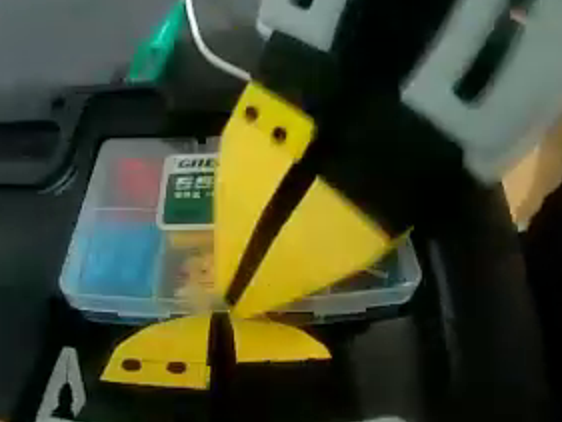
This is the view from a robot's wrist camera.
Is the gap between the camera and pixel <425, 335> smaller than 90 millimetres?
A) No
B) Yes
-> A
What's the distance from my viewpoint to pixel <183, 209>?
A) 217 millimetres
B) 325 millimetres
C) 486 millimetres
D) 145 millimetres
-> D
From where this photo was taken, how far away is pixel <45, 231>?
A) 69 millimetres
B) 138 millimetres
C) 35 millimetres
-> B
